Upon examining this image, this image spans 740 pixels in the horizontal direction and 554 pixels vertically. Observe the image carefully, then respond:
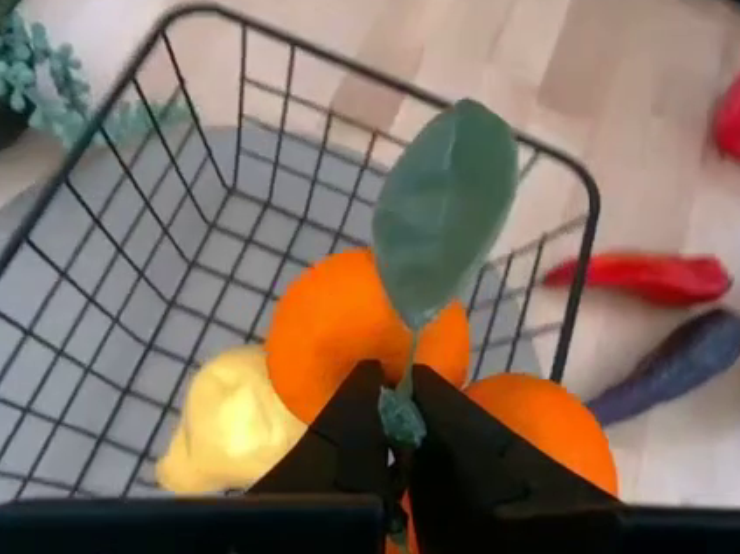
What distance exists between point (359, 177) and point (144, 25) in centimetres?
20.5

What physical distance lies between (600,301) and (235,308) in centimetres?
25.4

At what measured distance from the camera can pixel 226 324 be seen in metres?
0.344

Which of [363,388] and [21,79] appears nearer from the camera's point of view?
[363,388]

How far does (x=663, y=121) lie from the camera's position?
19.30 inches

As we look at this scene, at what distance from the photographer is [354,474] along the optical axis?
2.45 inches

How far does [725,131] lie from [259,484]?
0.531 metres

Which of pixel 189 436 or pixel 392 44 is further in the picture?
pixel 392 44

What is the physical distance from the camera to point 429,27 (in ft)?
1.585

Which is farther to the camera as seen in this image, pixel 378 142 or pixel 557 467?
pixel 378 142

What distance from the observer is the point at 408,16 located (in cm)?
48.2

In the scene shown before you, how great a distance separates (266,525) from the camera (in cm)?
3.4

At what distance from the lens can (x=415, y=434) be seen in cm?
8.6

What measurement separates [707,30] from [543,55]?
183 mm

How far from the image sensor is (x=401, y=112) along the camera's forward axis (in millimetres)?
439

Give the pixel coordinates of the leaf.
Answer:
[445, 201]

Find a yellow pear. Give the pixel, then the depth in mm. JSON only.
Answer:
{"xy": [228, 423], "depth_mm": 247}

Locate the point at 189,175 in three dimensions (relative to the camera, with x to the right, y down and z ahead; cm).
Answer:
(-12.1, -6.8, 37.7)

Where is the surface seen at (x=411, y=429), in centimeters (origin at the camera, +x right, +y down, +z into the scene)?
(0.6, 2.3, 8.5)
